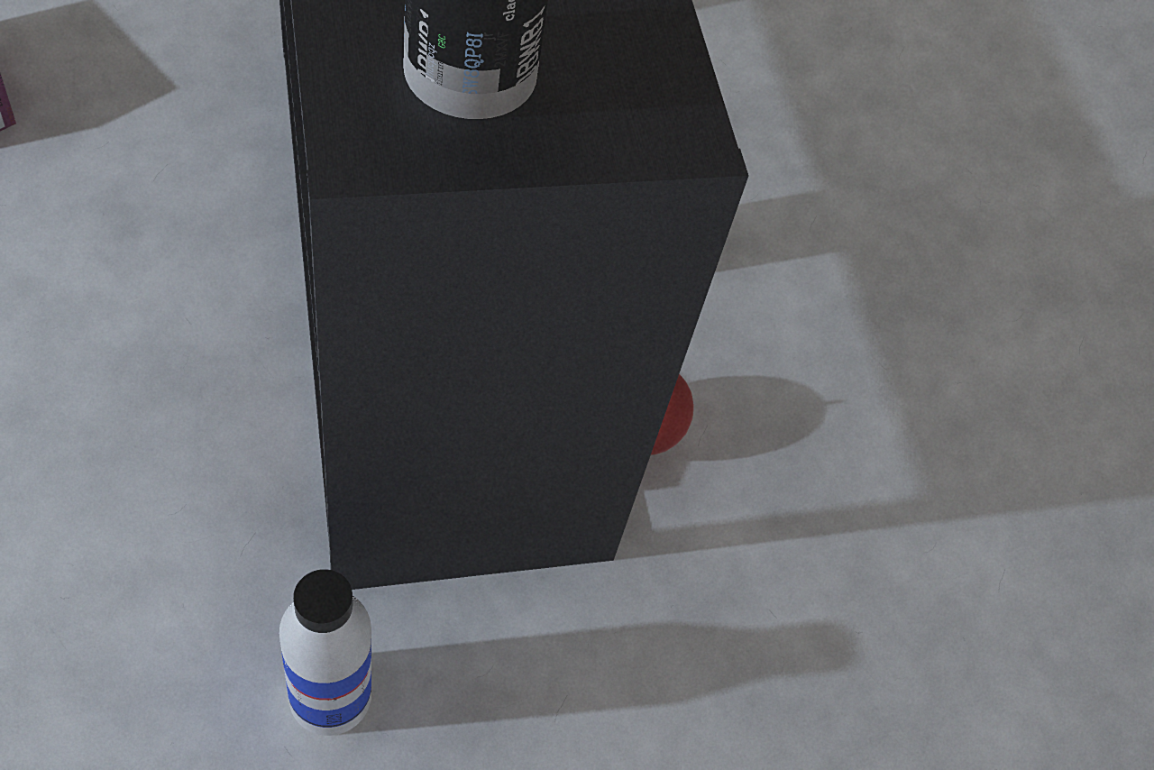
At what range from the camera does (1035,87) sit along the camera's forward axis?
1.19m

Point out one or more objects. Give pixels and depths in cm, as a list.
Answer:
- bottle (326, 654): 71.5 cm

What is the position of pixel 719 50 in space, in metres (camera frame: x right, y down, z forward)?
(0.123, -0.288, 1.169)

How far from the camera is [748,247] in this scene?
105.5cm

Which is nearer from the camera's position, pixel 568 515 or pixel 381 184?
pixel 381 184

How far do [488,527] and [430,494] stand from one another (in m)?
0.06

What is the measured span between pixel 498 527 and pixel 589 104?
318 mm

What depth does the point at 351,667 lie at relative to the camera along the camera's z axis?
0.73 meters

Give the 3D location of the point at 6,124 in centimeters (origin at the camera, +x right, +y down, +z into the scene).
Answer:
(-42.8, -19.5, 102.1)

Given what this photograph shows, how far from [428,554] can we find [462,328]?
24.5 cm

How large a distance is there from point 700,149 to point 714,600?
15.53 inches

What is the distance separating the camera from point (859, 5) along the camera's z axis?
1222mm

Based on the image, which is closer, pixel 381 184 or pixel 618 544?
pixel 381 184

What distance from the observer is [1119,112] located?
119.1 cm

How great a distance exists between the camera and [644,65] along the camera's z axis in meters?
0.60

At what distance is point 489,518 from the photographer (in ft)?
2.66

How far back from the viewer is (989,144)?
3.769 feet
